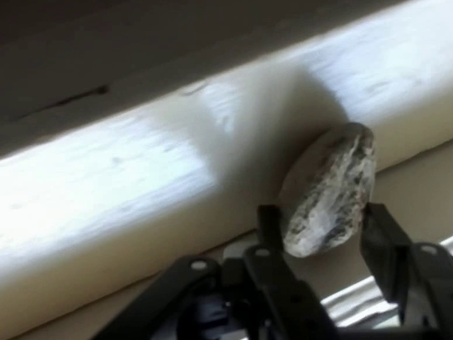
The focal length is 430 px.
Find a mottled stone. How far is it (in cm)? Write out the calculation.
Pixel: (327, 186)
Edge pixels: (305, 256), (347, 124)
Apparent span = √((347 - 305)² + (256 - 124)²) = 139 px
True span ≈ 5.2 cm
Depth = focal length · true span / apparent span = 430 · 5.2 / 139 = 16.1 cm
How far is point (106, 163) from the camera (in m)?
0.145
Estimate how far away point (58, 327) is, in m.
0.186
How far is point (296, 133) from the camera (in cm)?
17.0
